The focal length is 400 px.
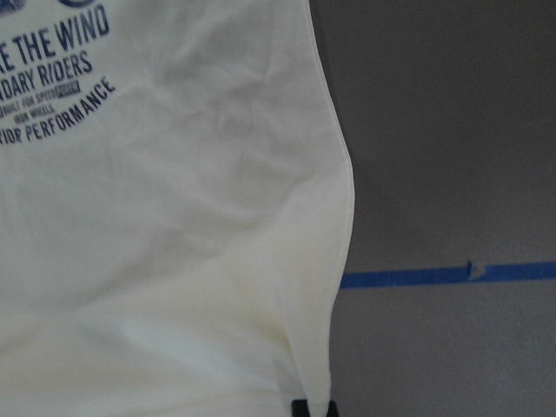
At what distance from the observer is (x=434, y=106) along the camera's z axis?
0.694 feet

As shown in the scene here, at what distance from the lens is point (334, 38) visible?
0.702ft

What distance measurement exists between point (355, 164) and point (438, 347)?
0.126 metres

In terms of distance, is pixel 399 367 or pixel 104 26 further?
pixel 399 367

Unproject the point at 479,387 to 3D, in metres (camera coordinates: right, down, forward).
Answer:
(0.125, 0.113, 0.250)

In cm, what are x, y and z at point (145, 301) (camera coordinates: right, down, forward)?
(-9.2, 6.4, 27.5)

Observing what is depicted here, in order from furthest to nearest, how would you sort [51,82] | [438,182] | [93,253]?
1. [93,253]
2. [51,82]
3. [438,182]

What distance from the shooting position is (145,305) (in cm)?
27.5

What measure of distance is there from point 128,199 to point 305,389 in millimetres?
167

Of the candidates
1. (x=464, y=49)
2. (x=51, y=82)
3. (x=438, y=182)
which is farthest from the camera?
(x=51, y=82)

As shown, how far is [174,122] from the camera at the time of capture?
24.6 cm

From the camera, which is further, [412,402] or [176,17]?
[412,402]

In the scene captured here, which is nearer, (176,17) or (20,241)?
(176,17)

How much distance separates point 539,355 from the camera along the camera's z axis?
0.771 ft

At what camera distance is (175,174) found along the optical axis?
0.255 m

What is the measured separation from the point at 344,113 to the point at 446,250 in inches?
3.87

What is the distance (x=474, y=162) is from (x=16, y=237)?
320mm

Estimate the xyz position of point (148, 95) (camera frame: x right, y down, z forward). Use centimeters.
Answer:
(-7.9, -6.8, 24.4)

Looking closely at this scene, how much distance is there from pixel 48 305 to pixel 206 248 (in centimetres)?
14.4

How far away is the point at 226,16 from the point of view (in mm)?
221

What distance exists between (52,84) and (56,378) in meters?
0.215

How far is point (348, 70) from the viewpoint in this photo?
0.711 feet

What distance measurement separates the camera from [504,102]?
0.203m
